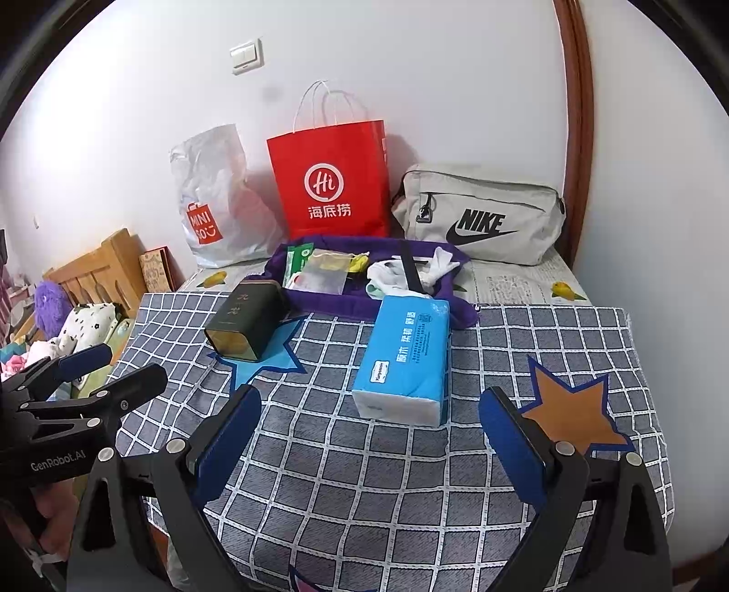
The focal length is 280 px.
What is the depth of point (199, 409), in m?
0.310
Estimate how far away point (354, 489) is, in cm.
23.3
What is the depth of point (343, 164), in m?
0.498
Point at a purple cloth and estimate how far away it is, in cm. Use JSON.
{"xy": [353, 305], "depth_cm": 41.4}
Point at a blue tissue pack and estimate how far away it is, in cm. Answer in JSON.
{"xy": [398, 385], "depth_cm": 26.1}
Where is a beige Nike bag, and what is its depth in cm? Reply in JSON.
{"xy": [495, 221], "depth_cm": 48.2}
